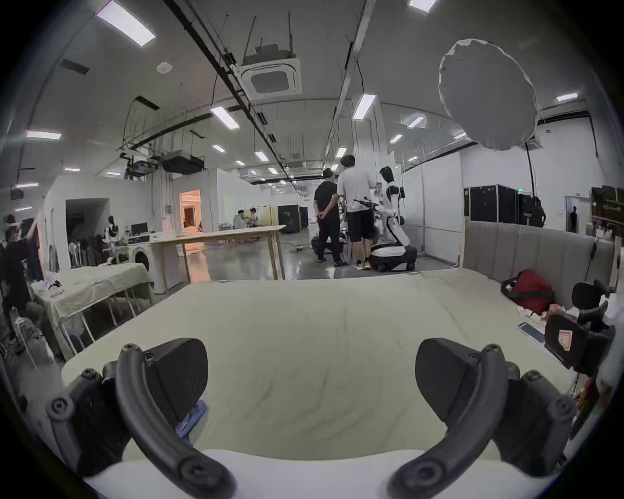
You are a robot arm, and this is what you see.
<question>What's the distance from my viewpoint to the spot at pixel (390, 345)? A rough figure will do. Tell me briefly.</question>
<answer>0.5 m.</answer>
<question>between the spot at pixel (173, 251) and the spot at pixel (335, 408) which is further from camera
Answer in a sentence.</question>
<answer>I think the spot at pixel (173, 251).</answer>
<question>Give the depth of the spot at pixel (469, 196) relative to the camera. A rough figure will do. Tell me briefly.</question>
<answer>Roughly 3.3 m from the viewpoint.</answer>
<question>Estimate the true distance between the spot at pixel (194, 143) and the spot at pixel (338, 233). A rough figure will do. Tell me briefly.</question>
<answer>7.0 m</answer>
<question>depth check: the spot at pixel (402, 262) vs the spot at pixel (194, 143), which is farther
Answer in a sentence.</question>
<answer>I'd go with the spot at pixel (194, 143).</answer>
<question>How far does the spot at pixel (338, 233) lie from the point of view of this shot? A rough figure will do. Answer in a sentence.</question>
<answer>The depth is 2.9 m.</answer>
